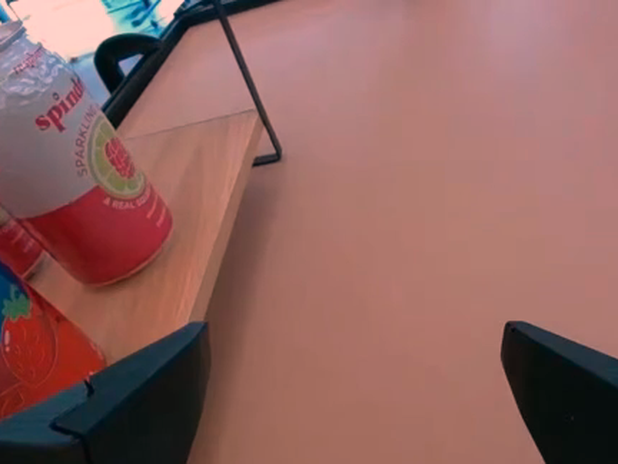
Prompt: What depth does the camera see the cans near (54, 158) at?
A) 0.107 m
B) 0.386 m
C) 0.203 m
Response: C

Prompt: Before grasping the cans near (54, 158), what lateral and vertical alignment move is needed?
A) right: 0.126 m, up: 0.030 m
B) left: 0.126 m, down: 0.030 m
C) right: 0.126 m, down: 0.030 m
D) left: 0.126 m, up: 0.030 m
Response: D

